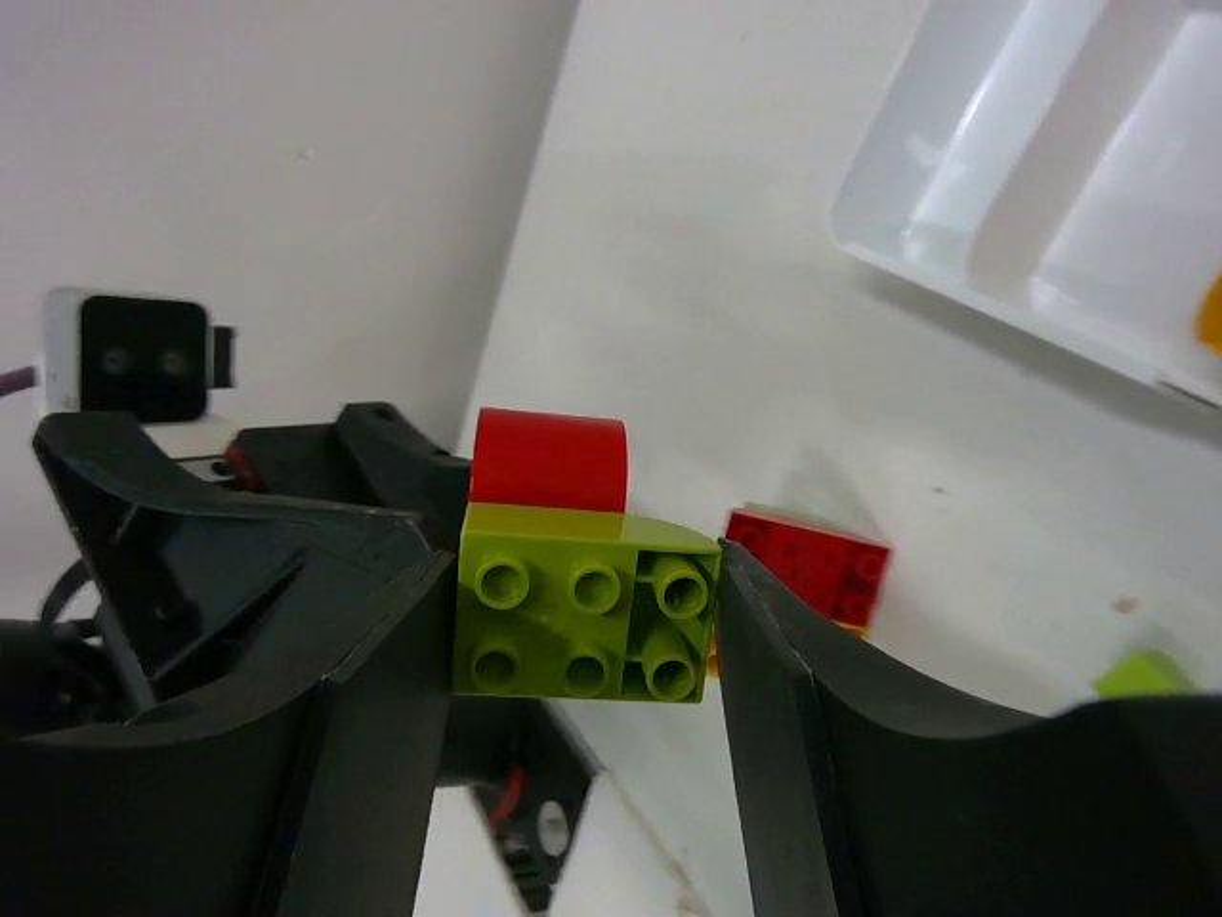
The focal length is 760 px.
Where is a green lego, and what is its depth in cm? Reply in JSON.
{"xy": [583, 602], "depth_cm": 13.1}
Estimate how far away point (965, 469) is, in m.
0.261
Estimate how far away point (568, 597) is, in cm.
13.0
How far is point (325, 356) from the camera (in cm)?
66.5
